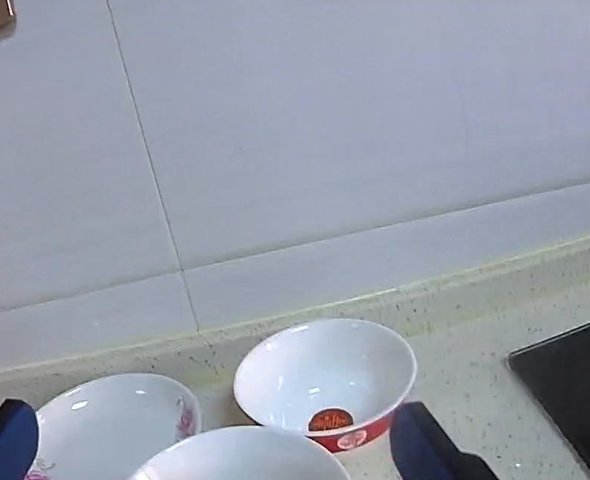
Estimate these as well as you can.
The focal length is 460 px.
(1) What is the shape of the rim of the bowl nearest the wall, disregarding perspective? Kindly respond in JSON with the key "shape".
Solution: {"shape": "circular"}
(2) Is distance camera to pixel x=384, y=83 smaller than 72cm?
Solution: yes
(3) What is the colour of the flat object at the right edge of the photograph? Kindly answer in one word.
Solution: Black
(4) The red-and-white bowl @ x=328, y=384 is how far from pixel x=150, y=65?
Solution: 25.6cm
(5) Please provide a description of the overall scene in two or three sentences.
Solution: The photograph shows a speckled worktop against a tiled wall, with several pieces of glossy crockery gathered towards the lower part of the view. A flat, dark object lies at the right edge. Dark gripper tips are visible at the bottom of the frame.
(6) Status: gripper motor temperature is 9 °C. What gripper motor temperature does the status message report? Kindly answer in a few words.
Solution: 9 °C
